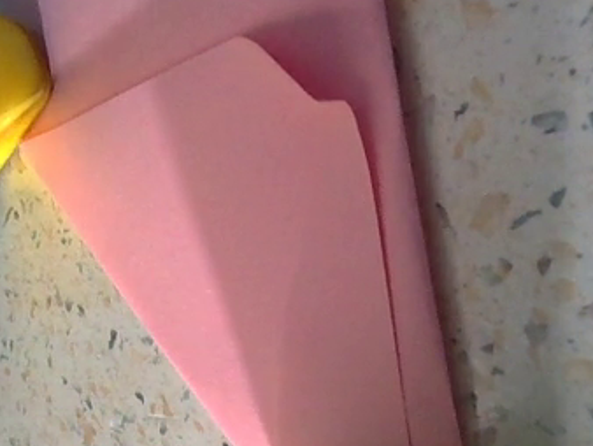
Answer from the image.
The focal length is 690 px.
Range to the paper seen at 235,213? About 3.8 in.
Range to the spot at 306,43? About 3.5 in.
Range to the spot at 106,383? About 5.2 in.
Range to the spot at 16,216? About 6.2 in.
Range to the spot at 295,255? About 3.6 in.
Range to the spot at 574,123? About 2.7 in.
